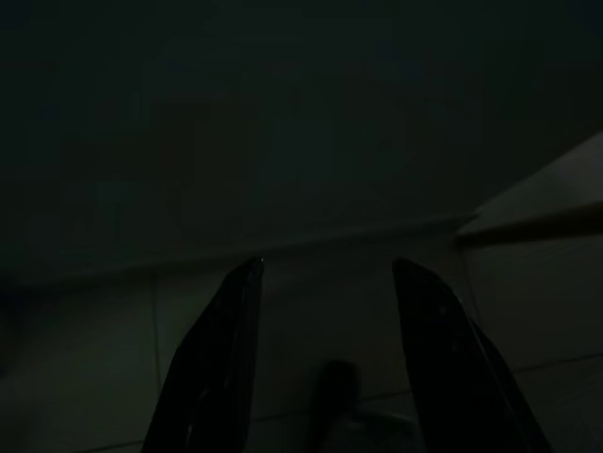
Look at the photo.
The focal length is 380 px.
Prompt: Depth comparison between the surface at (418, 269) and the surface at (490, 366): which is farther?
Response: The farther one is the surface at (418, 269).

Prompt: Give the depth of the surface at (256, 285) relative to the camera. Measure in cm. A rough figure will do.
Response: The depth is 10 centimeters.

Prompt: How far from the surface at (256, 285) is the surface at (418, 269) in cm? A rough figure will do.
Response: 4 centimeters or so.

